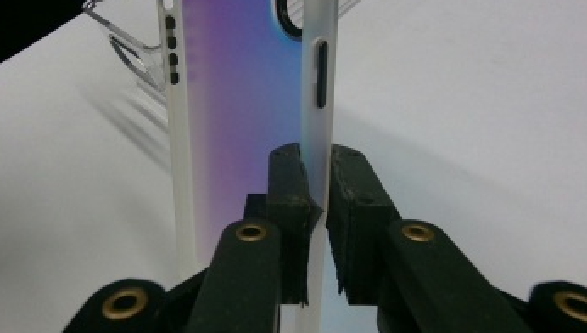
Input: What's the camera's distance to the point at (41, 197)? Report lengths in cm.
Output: 24.9 centimetres.
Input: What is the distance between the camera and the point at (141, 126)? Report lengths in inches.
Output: 10.7 inches.
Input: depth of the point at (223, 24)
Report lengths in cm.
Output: 9.9 centimetres.
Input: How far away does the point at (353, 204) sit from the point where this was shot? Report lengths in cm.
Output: 7.4 centimetres.
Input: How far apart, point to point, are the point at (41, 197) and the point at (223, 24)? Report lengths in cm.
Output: 22.4 centimetres.
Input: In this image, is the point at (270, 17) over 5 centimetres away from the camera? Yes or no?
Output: Yes.
